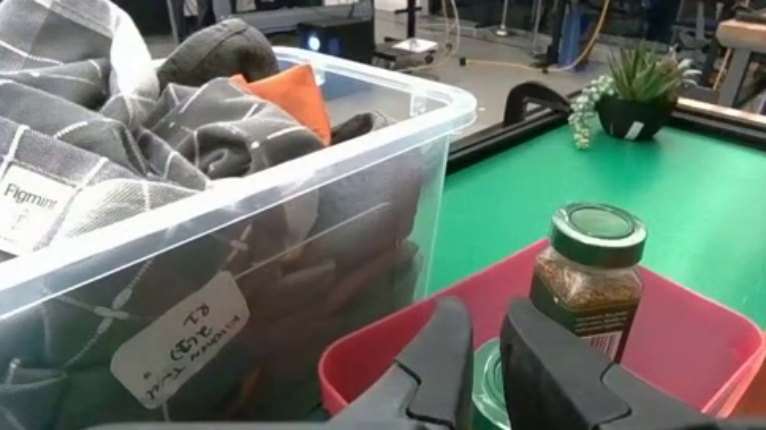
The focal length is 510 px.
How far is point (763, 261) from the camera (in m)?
0.413
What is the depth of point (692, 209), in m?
0.494
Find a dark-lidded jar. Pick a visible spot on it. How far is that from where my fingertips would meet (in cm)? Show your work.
Where the fingertips would meet: pixel (482, 325), depth: about 11.0 cm
Dark-lidded jar: pixel (586, 279), depth: about 23.9 cm
Forward = object depth - fingertip depth = 23.9 - 11.0 = 12.9 cm
Right of the fingertips: about 6.0 cm
Down from the fingertips: about 0.1 cm
Straight-line distance = sqrt(forward^2 + right^2 + down^2) = sqrt(12.9^2 + 6.0^2 + 0.1^2) = 14.2 cm
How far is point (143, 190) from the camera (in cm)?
16.4
